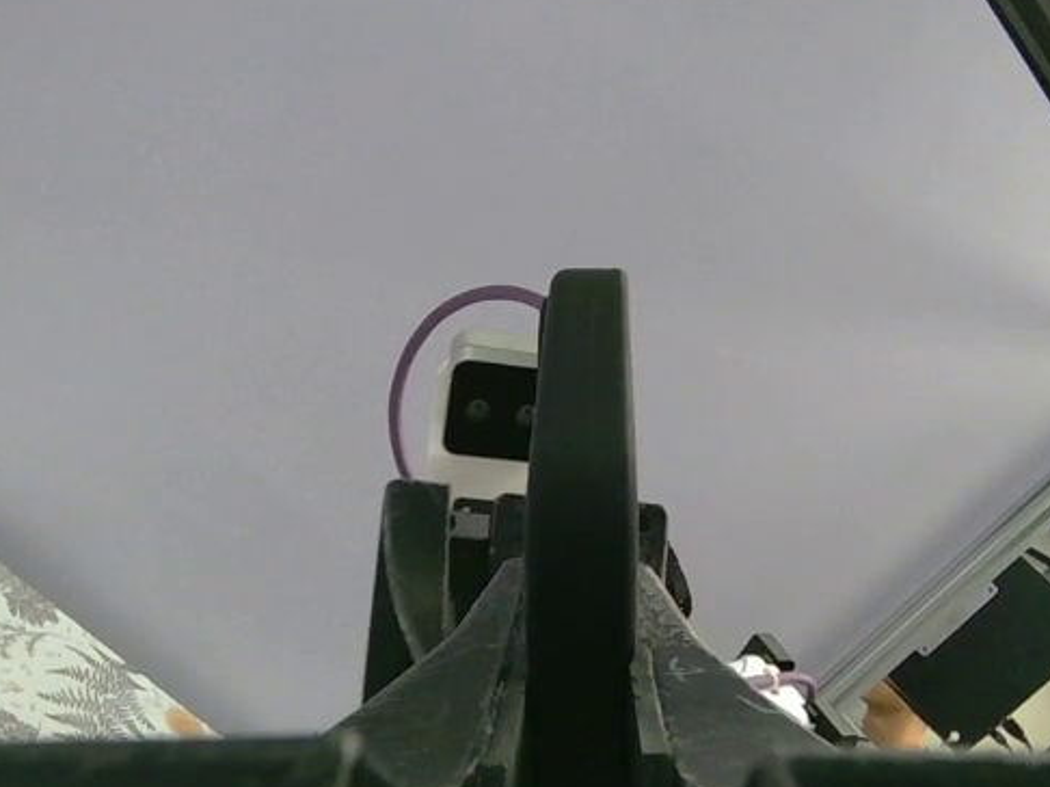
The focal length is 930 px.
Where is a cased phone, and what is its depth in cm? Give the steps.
Pixel: (582, 455)
Opposite edges: (526, 620), (636, 620)
Apparent size = 636 - 526 = 110 px
True size ≈ 1.2 cm
Depth = focal length × true size / apparent size = 930 × 1.2 / 110 = 10.1 cm
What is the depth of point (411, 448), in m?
0.834
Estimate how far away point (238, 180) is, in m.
0.754
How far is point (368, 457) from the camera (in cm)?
82.9
